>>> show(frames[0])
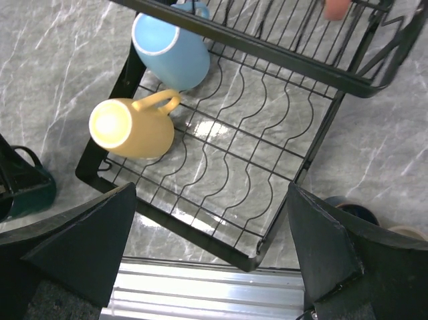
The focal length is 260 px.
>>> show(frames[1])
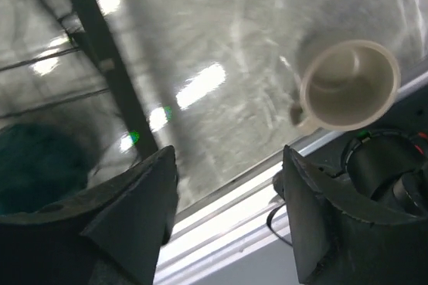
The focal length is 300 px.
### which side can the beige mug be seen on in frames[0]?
Left.

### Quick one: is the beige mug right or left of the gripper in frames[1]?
Right.

